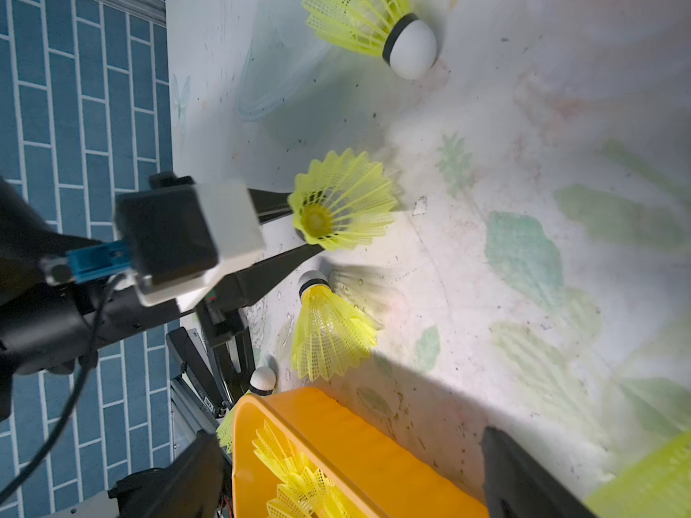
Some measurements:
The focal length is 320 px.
### lateral offset of the partly hidden shuttlecock at column 336, row 333 from the gripper fingers?
left by 0.005 m

### Is the gripper going to be short of the partly hidden shuttlecock at column 336, row 333 even after moving 0.2 m in the direction it points? Yes or no?
no

